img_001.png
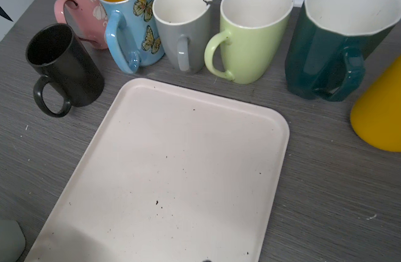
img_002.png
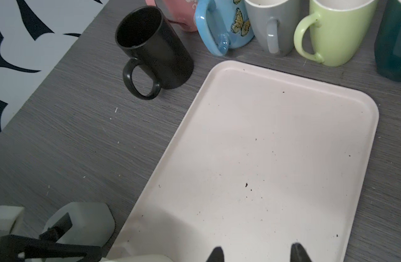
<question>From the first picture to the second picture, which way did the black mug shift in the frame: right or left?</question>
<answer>right</answer>
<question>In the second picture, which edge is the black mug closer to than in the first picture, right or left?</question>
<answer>right</answer>
